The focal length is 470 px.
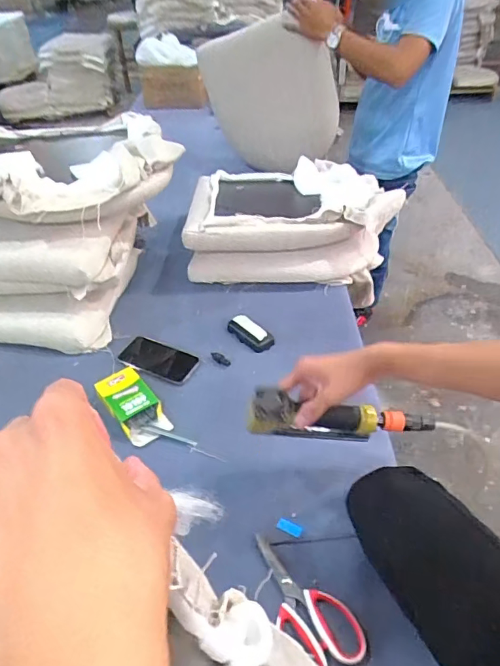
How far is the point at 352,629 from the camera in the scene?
577 mm

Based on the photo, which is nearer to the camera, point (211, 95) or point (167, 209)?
point (167, 209)

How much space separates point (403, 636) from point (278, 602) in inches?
6.10

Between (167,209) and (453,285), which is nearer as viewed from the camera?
(167,209)

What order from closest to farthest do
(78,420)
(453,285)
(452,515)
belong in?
(78,420)
(452,515)
(453,285)

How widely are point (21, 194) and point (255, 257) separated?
494 mm

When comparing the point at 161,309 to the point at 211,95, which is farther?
the point at 211,95

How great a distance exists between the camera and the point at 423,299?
2207mm

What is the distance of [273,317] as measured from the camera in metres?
1.015

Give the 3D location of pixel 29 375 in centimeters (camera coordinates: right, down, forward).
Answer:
(-45.1, 8.6, 96.7)

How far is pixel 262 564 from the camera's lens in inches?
25.72

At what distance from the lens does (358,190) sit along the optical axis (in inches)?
50.49

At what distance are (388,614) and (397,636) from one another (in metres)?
0.025

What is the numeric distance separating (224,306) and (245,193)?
43.1 cm

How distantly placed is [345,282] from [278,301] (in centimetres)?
18.1

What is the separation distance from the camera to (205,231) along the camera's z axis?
3.399ft

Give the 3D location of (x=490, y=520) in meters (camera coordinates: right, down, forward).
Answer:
(0.731, 0.570, 1.434)

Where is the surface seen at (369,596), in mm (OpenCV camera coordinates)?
(154, 339, 608)

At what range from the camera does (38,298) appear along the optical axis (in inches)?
39.44

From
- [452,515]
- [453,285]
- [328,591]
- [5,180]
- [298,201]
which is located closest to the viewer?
[452,515]

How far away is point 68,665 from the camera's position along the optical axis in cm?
12.8

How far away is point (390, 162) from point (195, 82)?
1.287m

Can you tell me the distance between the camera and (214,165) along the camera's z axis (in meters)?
1.784
